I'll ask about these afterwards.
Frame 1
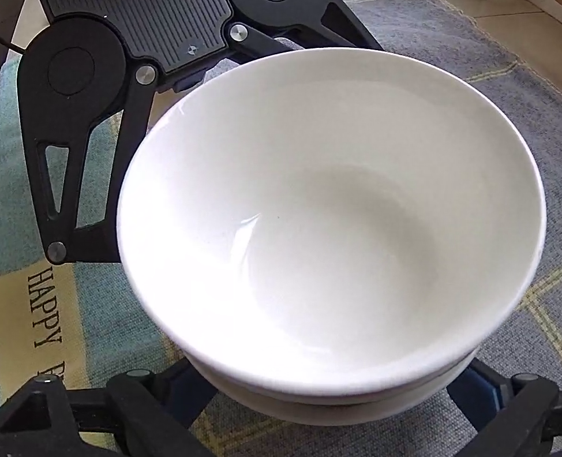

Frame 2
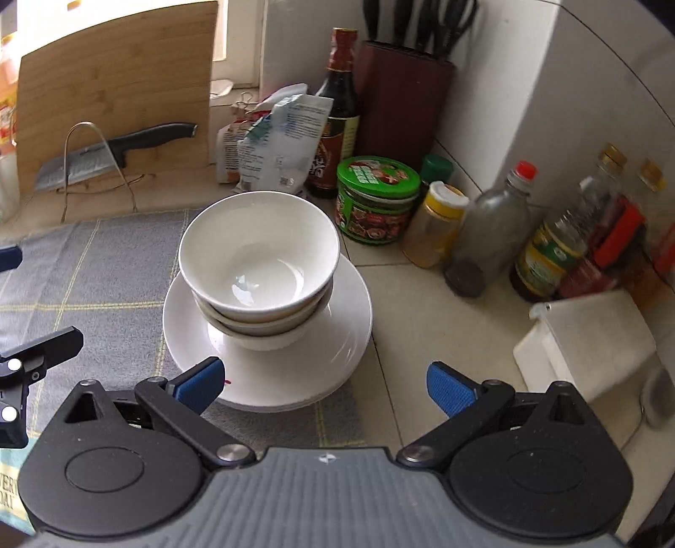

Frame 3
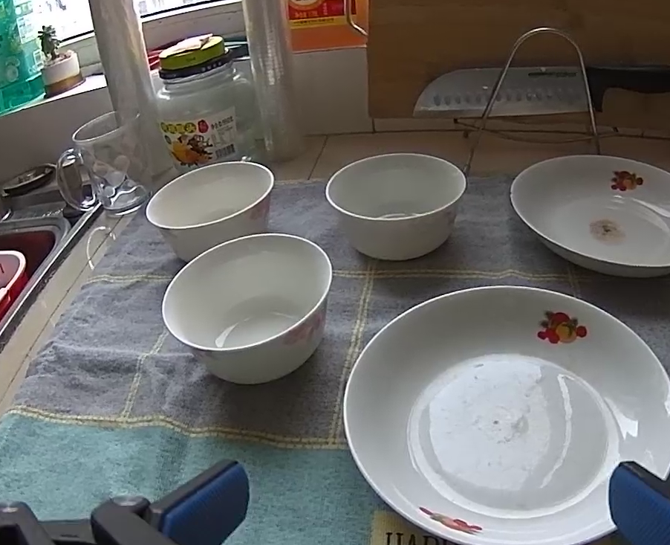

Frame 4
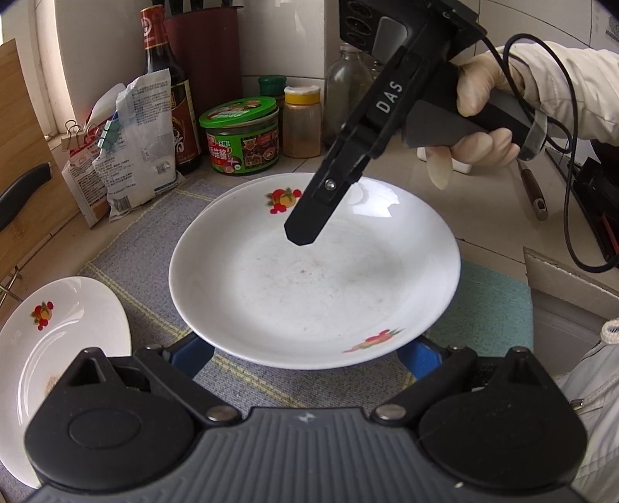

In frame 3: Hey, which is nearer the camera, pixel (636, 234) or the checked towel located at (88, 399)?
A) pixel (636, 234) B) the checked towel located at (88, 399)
B
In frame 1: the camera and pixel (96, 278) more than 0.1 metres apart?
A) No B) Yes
B
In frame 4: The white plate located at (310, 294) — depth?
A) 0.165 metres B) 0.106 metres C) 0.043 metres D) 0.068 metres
A
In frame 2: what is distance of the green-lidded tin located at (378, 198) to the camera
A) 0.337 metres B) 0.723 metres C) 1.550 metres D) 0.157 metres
A
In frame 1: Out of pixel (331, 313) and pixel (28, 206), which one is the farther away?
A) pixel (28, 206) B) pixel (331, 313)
A
